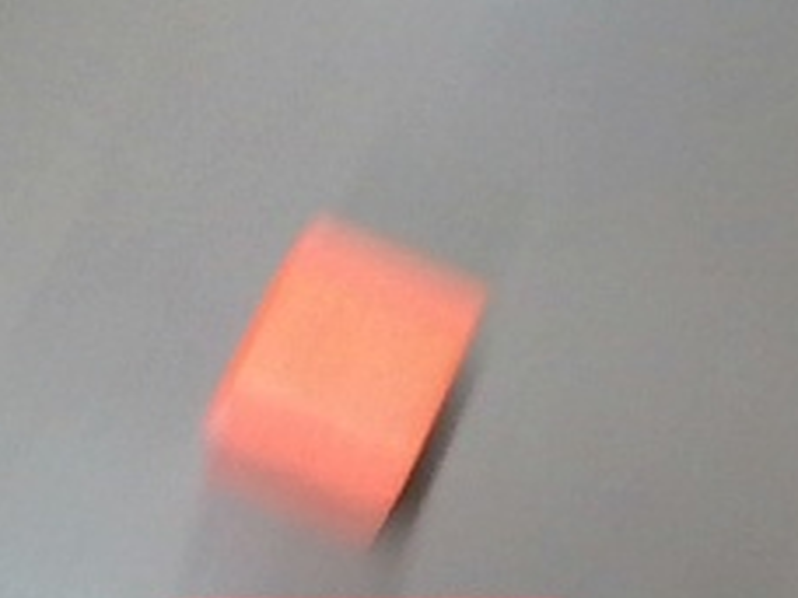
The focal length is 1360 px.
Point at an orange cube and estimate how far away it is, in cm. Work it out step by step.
Location: (334, 393)
Opposite edges: (248, 333), (436, 419)
Size in the image = √((436 − 248)² + (419 − 333)²) = 207 px
Actual size ≈ 5.1 cm
Distance from the camera = focal length × actual size ÷ size in the image = 1360 × 5.1 ÷ 207 = 33.5 cm
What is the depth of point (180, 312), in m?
0.377
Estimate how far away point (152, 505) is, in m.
0.356
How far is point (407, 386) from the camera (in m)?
0.338
